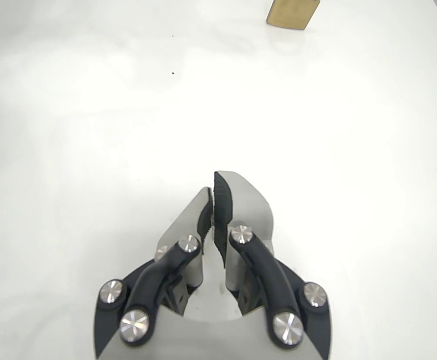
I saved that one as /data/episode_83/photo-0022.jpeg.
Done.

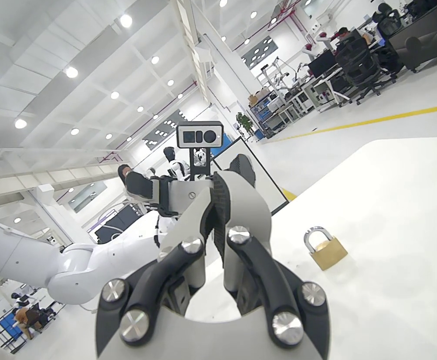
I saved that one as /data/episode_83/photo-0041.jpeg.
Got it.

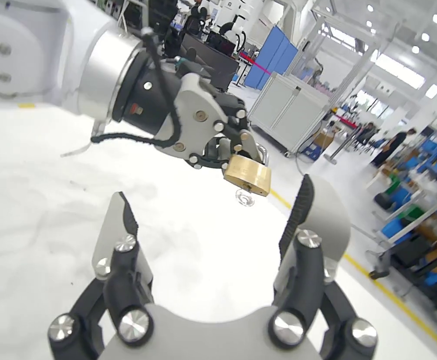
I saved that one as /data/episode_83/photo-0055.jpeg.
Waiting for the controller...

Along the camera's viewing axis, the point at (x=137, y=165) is 39 cm out.
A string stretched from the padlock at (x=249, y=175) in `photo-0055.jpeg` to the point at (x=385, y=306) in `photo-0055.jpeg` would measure 203 cm.
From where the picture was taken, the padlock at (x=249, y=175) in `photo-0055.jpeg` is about 20 cm away.
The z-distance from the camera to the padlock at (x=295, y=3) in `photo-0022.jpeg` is 21 cm.
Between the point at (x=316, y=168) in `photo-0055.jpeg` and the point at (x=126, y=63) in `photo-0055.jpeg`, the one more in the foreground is the point at (x=126, y=63) in `photo-0055.jpeg`.
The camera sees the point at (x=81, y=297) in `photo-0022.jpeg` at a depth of 12 cm.
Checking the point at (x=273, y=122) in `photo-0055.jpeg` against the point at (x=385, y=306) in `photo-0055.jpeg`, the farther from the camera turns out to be the point at (x=273, y=122) in `photo-0055.jpeg`.
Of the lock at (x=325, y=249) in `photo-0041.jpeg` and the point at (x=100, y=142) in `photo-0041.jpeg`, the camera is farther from the point at (x=100, y=142) in `photo-0041.jpeg`.
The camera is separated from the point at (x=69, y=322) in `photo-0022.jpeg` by 12 cm.
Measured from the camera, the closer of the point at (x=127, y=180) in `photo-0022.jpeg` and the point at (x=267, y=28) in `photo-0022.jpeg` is the point at (x=127, y=180) in `photo-0022.jpeg`.
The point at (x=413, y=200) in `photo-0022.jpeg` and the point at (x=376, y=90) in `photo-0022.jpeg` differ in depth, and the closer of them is the point at (x=413, y=200) in `photo-0022.jpeg`.
